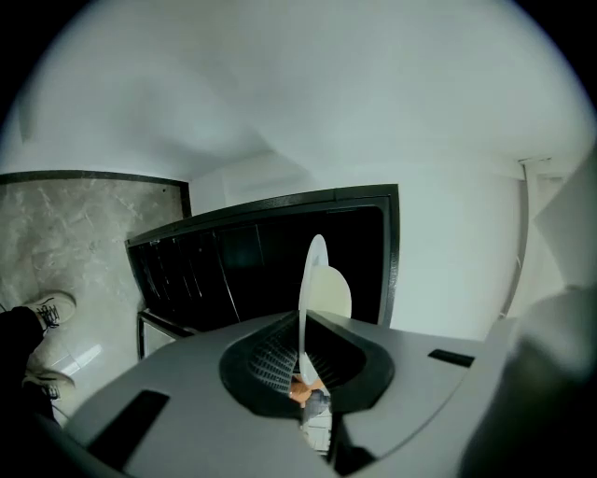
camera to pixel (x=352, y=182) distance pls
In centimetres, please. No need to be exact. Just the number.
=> 59
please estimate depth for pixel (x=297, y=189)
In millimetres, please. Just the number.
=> 617
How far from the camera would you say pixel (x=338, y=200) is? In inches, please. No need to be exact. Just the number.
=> 9
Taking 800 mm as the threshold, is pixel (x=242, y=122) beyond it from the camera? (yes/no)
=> No
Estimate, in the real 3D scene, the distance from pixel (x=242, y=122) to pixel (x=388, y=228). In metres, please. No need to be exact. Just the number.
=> 0.56
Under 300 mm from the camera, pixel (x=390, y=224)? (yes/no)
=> Yes
